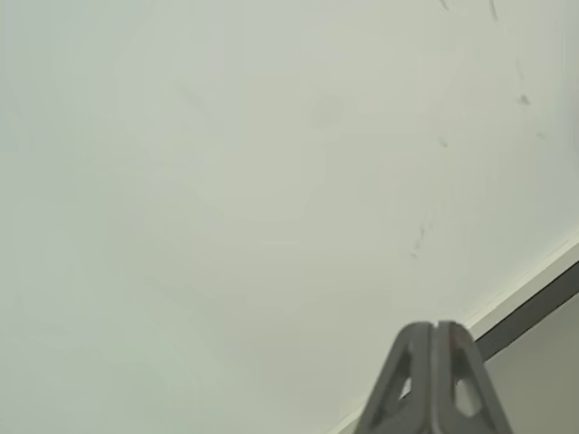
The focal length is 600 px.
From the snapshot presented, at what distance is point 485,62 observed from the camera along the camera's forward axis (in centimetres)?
57.1

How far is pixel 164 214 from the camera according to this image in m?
0.679

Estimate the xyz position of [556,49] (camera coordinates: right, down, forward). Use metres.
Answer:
(0.253, -0.166, 0.557)

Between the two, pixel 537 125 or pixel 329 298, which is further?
pixel 329 298

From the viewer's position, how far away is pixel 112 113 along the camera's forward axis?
63.5 cm

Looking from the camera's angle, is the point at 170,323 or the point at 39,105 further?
the point at 170,323

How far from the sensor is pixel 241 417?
0.814 metres

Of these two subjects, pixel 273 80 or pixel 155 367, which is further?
pixel 155 367

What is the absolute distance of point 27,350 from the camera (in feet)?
2.556

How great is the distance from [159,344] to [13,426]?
0.809 feet

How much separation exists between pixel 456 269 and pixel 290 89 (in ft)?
0.878

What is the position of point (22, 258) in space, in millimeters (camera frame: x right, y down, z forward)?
(-274, 49, 718)

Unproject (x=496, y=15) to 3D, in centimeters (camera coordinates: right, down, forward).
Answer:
(18.9, -18.8, 55.1)

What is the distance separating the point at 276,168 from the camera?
0.643 m

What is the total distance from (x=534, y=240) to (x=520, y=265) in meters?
0.037

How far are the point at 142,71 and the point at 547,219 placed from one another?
0.432 meters

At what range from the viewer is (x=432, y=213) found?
648mm

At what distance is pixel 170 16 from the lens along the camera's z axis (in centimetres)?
58.8

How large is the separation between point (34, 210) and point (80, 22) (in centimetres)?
20.1

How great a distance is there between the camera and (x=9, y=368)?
79.6 cm

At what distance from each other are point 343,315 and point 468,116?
28.1 cm
